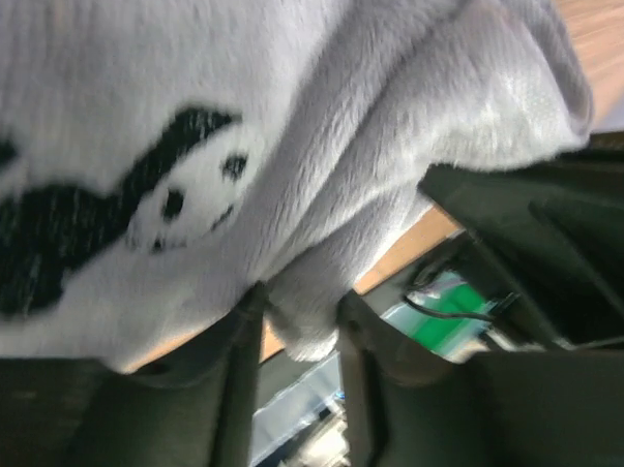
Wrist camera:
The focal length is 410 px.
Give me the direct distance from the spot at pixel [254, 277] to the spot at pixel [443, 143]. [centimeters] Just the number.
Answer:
7.0
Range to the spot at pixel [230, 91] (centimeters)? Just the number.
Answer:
8.8
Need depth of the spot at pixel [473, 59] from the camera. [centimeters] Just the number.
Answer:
9.7
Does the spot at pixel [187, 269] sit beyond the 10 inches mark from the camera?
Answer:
no
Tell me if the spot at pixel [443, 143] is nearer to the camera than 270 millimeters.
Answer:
yes
